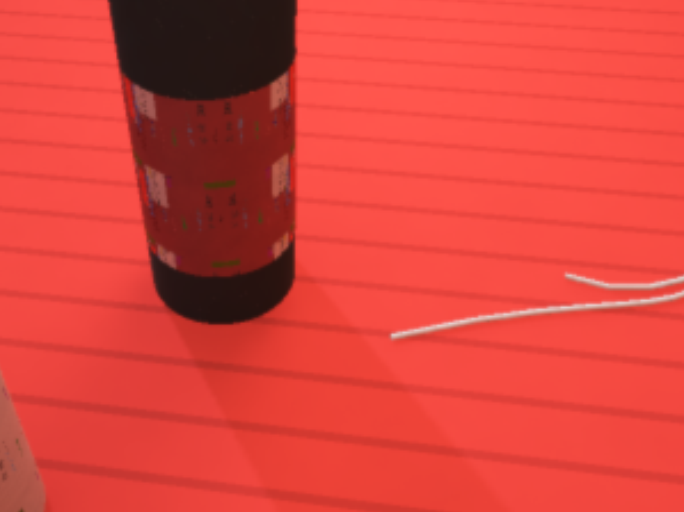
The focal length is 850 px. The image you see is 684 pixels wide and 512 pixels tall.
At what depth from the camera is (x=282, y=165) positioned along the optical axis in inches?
17.16

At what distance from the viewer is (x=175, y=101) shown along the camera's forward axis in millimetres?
383

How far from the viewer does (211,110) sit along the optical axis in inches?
15.22

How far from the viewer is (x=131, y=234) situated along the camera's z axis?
0.542 m

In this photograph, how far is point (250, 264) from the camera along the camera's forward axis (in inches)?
18.22

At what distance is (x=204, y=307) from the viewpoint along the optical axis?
481 mm
